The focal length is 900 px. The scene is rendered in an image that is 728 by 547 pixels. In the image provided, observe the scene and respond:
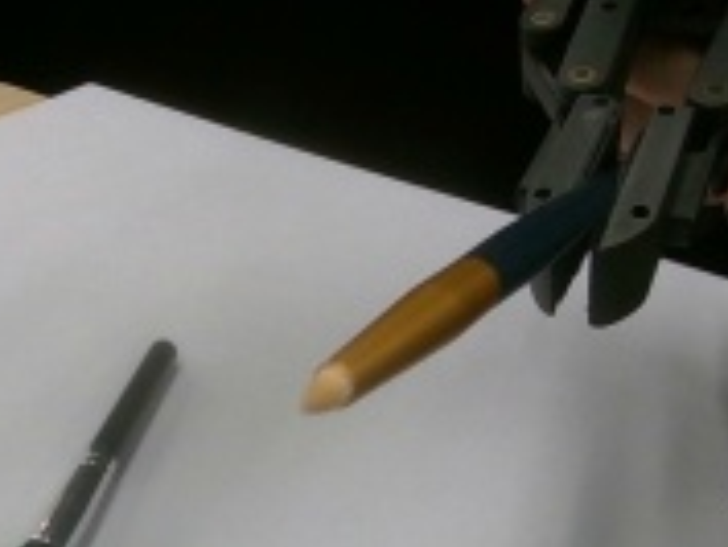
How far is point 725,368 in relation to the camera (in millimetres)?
436

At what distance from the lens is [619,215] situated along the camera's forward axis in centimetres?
16.7

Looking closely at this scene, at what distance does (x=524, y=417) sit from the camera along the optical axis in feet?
1.225

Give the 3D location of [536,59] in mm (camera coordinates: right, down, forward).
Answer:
(38, -49, 211)

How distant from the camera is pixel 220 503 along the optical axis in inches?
11.67

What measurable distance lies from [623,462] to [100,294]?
0.230 m

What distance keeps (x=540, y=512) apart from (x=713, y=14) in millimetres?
182

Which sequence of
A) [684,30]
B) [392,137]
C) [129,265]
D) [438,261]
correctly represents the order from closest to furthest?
[684,30]
[129,265]
[438,261]
[392,137]

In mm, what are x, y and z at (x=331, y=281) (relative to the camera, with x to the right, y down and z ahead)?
(-18, 4, 439)

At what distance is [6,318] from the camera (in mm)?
363

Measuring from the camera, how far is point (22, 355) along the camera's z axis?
34.4 cm

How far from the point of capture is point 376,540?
0.976 ft

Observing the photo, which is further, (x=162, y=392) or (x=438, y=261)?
(x=438, y=261)

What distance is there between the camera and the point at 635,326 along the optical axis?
0.454 metres

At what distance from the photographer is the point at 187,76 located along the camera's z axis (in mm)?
1310

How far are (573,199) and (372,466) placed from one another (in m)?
0.191

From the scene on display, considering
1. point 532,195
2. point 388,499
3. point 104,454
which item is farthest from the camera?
point 388,499

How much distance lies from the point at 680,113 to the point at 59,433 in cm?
23.1

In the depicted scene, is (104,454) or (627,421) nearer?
(104,454)

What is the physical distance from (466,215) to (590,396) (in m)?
0.169

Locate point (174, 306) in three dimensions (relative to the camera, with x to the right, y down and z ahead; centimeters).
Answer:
(-8.6, 1.5, 39.7)

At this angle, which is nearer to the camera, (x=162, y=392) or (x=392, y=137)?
(x=162, y=392)

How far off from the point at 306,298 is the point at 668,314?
18.5 cm
